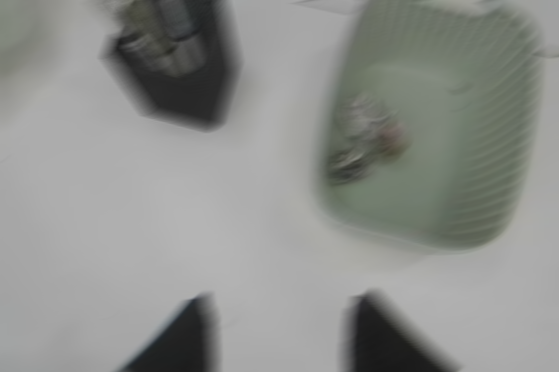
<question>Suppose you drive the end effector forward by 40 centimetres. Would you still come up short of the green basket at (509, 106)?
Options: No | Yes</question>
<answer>No</answer>
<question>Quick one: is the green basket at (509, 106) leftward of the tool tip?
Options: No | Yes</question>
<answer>No</answer>
